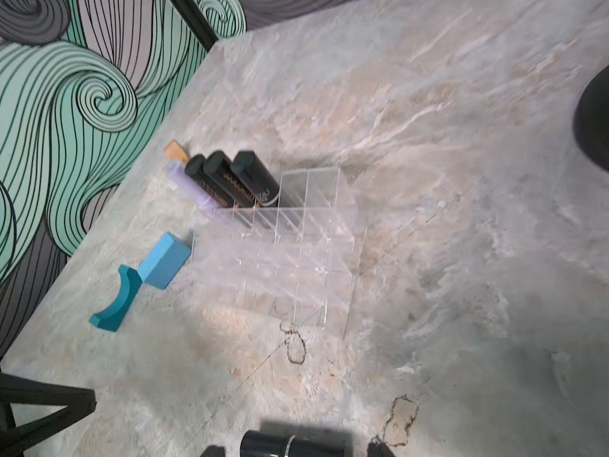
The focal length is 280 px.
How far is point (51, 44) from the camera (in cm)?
46.5
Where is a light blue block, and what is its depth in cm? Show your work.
Position in the image: (169, 255)
Edge pixels: (147, 283), (180, 240)
Size in the image = sqrt((180 - 147)^2 + (283 - 240)^2) = 54 px
Physical size ≈ 5.8 cm
Distance from the camera = focal length * physical size / size in the image = 280 * 5.8 / 54 = 30.1 cm
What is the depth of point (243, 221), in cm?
28.5
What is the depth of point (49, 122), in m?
0.482
